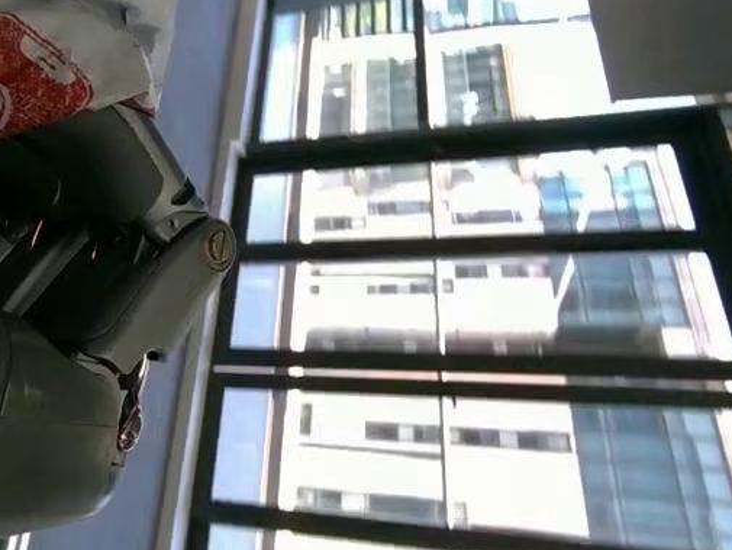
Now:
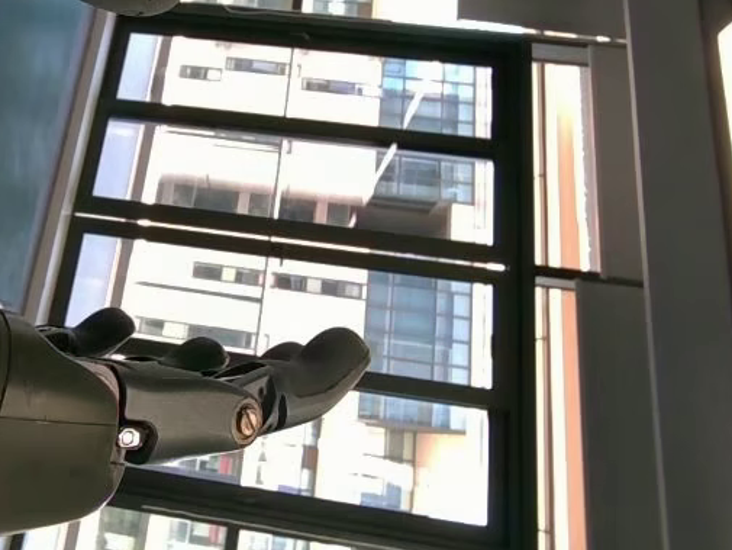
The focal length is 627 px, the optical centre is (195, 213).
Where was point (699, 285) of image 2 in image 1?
out of view
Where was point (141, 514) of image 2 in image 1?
out of view
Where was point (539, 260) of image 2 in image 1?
out of view
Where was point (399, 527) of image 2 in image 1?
out of view
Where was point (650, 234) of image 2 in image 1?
out of view
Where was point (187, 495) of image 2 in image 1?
out of view
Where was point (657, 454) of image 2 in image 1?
out of view
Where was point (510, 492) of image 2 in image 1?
out of view
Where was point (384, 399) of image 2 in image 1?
out of view
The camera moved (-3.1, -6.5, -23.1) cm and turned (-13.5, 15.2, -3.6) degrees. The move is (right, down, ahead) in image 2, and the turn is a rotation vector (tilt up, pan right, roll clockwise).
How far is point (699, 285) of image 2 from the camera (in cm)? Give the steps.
In image 1: out of view, so can't triangulate
Estimated depth ≈ 229.4 cm
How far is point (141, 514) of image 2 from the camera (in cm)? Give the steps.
In image 1: out of view, so can't triangulate
Estimated depth ≈ 246.9 cm
